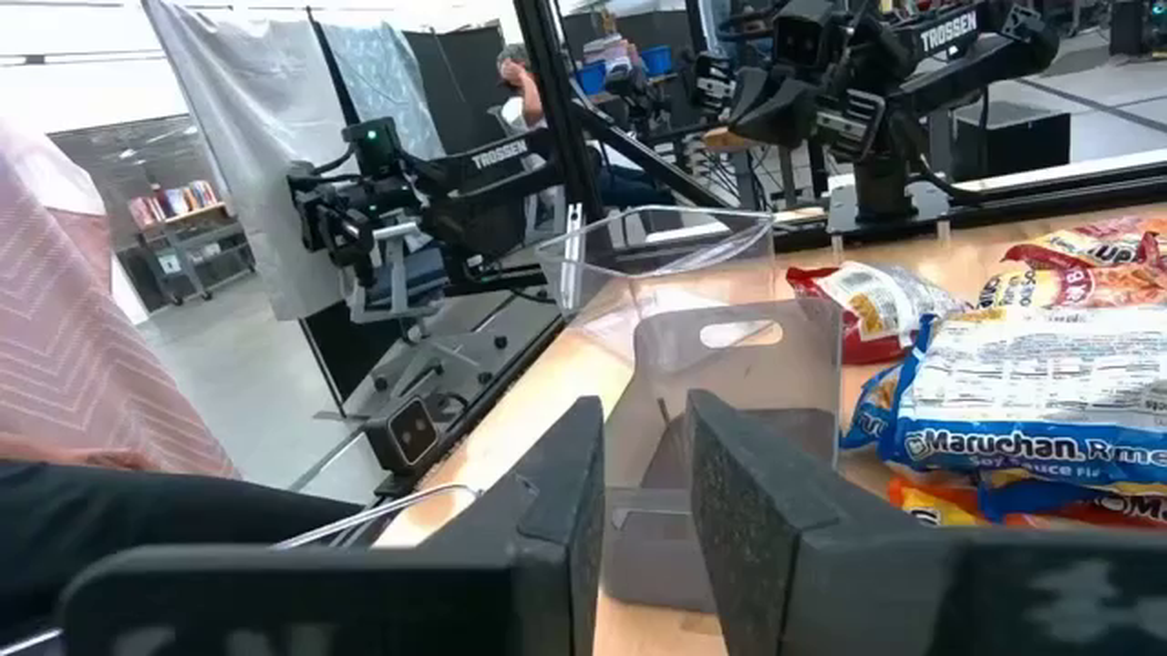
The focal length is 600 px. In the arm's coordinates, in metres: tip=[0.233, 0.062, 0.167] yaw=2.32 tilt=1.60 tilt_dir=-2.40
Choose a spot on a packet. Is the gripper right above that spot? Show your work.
Packet: at (1031, 392)
Going straight down, the gripper lands: below the picture
Offset right in the picture ≈ 0.168 m
Offset up in the picture ≈ 0.140 m
Picture right, in the arm's axes = (cos(yaw), sin(yaw)) = (cos(2.32), sin(2.32)) = (-0.681, 0.732)
Picture up, in the arm's axes = (-sin(yaw), cos(yaw)) = (-0.732, -0.681)
Move = offset right × picture right + offset up × picture up = 0.168 × (-0.681, 0.732) + 0.140 × (-0.732, -0.681) = (-0.217, 0.028) m
Goal = tip + move = (0.233, 0.062) + (-0.217, 0.028) = (0.016, 0.090) m
Distance to move = √((-0.217)² + 0.028²) = 0.219 m
Lined up (within 0.02 m)? 0.219 ≥ 0.02, so no
